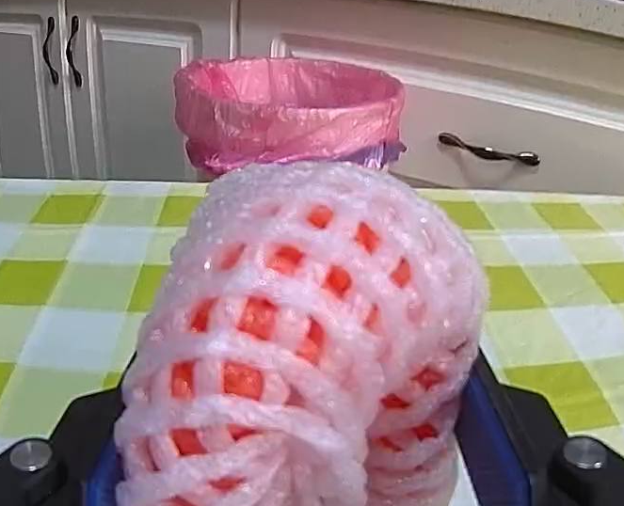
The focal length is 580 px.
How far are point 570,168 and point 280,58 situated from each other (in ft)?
1.271

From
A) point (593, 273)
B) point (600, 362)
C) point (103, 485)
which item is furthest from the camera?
point (593, 273)

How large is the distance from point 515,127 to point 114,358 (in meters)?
0.534

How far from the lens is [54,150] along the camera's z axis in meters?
1.086

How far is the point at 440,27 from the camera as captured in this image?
2.097ft

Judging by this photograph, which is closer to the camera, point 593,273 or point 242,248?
point 242,248

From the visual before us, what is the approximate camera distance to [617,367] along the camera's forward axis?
327 mm

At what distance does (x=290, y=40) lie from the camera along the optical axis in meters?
0.744

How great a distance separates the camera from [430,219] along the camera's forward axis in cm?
10.5

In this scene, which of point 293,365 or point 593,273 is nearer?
point 293,365

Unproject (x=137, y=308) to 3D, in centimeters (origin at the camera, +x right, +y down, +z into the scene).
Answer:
(-11.2, 3.7, 36.3)

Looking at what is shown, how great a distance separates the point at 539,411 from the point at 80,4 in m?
1.014

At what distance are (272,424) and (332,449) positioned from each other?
0.010 m

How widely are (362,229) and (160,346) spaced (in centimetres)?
3.8

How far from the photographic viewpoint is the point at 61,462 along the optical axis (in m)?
0.078

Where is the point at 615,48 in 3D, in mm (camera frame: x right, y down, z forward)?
(338, -220, 552)

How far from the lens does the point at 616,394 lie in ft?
1.003

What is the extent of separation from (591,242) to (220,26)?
585 millimetres

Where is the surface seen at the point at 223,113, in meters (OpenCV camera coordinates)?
(-0.083, -0.130, 0.529)

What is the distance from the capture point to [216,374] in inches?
3.24

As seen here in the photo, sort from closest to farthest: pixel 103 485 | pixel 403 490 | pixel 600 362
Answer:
pixel 103 485, pixel 403 490, pixel 600 362

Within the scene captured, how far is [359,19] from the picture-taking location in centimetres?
68.3

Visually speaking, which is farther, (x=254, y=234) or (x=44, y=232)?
(x=44, y=232)
